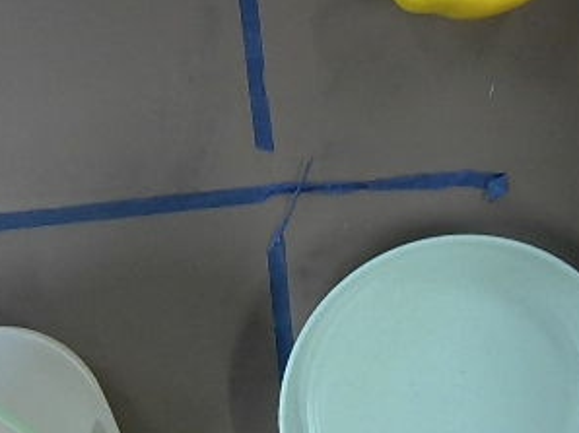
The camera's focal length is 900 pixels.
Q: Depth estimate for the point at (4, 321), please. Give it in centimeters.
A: around 50.5 centimeters
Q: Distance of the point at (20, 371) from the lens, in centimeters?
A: around 41.2 centimeters
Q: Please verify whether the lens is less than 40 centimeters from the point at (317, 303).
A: no
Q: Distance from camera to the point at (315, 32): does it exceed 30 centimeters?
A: yes
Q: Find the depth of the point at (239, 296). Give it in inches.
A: around 20.1 inches
